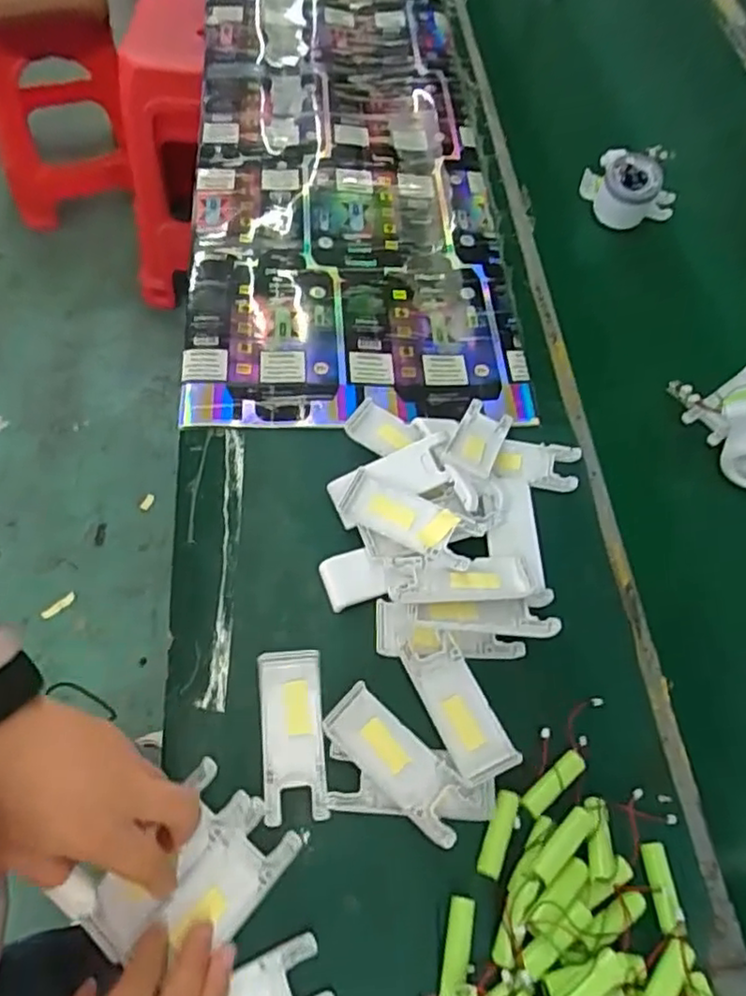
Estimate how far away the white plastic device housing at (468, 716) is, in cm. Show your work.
Edges: (411, 635), (495, 778)
Actual size ≈ 11.1 cm
Apparent size = √((495 - 411)² + (778 - 635)²) = 166 px
Focal length ≈ 660 px
Distance = focal length × actual size / apparent size = 660 × 11.1 / 166 = 44.1 cm
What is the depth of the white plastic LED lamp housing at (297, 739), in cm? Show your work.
Edges: (267, 653), (280, 826)
Actual size ≈ 11.4 cm
Apparent size = √((280 - 267)² + (826 - 653)²) = 173 px
Distance = focal length × actual size / apparent size = 660 × 11.4 / 173 = 43.5 cm
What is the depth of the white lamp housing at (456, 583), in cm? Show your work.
Edges: (386, 584), (528, 578)
Actual size ≈ 10.3 cm
Apparent size = √((528 - 386)² + (584 - 578)²) = 142 px
Distance = focal length × actual size / apparent size = 660 × 10.3 / 142 = 47.9 cm
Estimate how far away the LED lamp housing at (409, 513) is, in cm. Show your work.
Edges: (333, 499), (469, 565)
Actual size ≈ 11.4 cm
Apparent size = √((469 - 333)² + (565 - 499)²) = 151 px
Distance = focal length × actual size / apparent size = 660 × 11.4 / 151 = 49.8 cm
